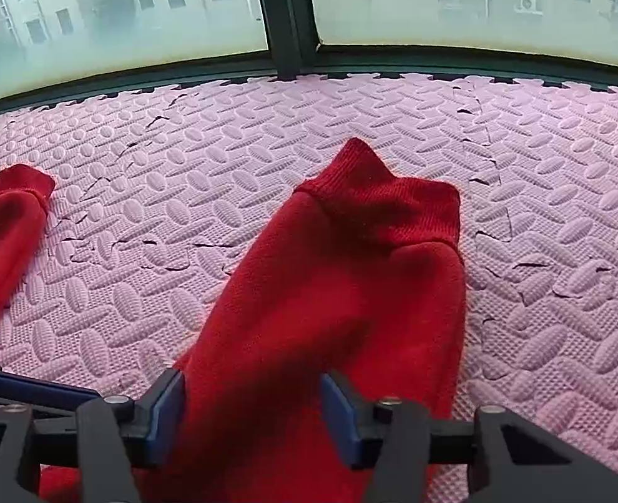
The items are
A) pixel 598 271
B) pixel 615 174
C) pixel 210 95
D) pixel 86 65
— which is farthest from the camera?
pixel 86 65

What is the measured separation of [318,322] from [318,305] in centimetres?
1.5

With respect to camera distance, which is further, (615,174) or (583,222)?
(615,174)

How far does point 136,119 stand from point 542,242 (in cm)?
39.2

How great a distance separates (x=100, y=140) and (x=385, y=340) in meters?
0.367

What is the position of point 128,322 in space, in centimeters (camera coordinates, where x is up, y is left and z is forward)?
(-3.7, 9.3, 22.7)

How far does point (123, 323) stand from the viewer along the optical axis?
8.95 inches

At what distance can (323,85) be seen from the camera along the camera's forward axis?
0.445 meters

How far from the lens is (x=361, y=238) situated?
21.3 cm

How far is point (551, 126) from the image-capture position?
339 mm

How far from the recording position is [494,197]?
27.4 centimetres

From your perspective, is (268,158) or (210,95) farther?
(210,95)

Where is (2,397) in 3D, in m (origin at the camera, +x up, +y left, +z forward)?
(-0.051, 0.107, 0.132)

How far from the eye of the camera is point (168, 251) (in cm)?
27.0

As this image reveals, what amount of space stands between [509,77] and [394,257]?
34.2 centimetres

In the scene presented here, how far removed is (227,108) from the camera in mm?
429

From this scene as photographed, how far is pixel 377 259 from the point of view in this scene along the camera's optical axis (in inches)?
8.16

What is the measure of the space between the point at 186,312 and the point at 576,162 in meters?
0.285

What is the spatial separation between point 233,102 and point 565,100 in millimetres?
327

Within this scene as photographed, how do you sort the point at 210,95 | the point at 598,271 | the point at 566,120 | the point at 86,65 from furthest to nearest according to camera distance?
the point at 86,65 → the point at 210,95 → the point at 566,120 → the point at 598,271

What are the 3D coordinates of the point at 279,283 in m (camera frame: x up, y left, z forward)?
(-0.013, 0.012, 0.192)

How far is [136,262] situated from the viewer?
10.46 inches

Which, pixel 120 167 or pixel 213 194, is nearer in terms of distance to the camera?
pixel 213 194
